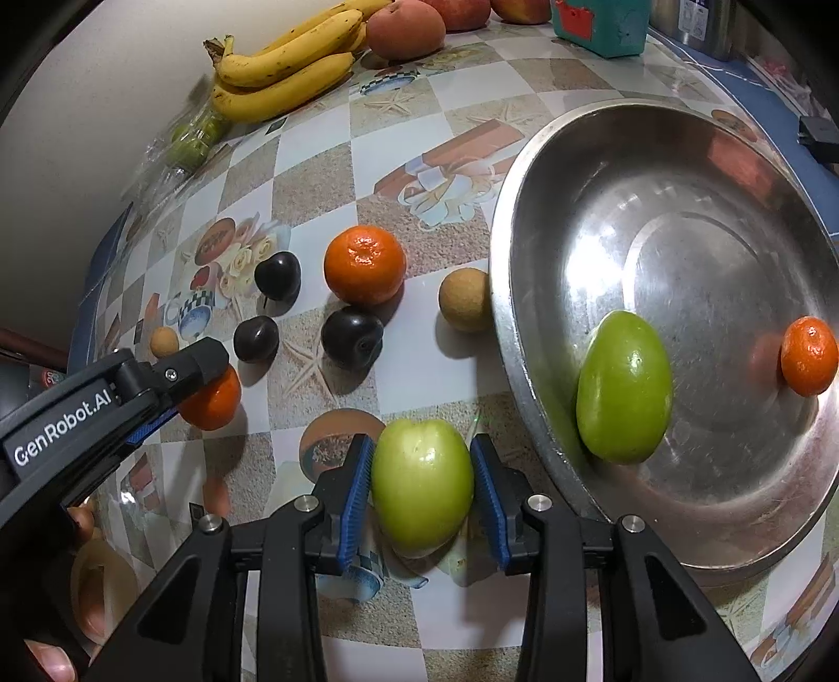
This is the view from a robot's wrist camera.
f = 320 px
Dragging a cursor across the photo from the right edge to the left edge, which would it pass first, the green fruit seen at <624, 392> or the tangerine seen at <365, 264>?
the green fruit
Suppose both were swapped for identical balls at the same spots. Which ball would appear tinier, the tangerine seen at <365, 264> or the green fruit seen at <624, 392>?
the tangerine
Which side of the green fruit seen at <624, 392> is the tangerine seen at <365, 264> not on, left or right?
right
